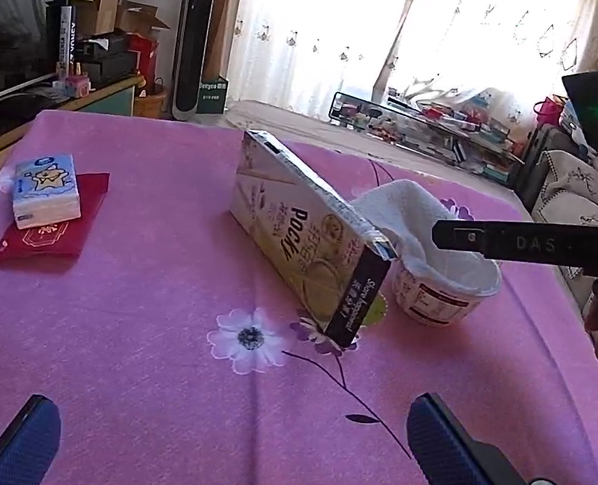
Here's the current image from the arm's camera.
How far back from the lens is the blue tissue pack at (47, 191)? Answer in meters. 0.28 meters
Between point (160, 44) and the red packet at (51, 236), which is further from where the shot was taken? Point (160, 44)
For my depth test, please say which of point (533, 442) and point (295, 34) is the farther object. Point (295, 34)
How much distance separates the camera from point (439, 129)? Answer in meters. 2.49 meters
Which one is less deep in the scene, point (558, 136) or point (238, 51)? Point (558, 136)
